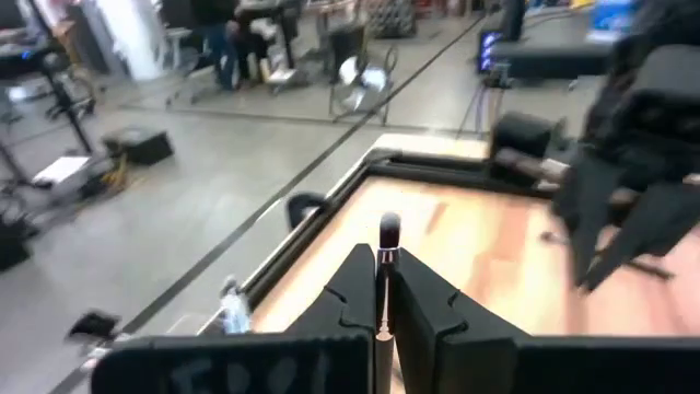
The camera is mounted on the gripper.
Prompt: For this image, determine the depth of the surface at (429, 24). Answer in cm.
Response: 536.3

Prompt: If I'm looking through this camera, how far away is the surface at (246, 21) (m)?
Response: 3.816

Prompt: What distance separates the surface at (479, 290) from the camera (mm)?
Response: 393

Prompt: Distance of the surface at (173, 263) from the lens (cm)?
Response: 182.8

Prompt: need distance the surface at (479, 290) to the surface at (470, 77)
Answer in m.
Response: 3.901

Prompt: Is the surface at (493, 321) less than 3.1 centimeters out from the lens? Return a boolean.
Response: False

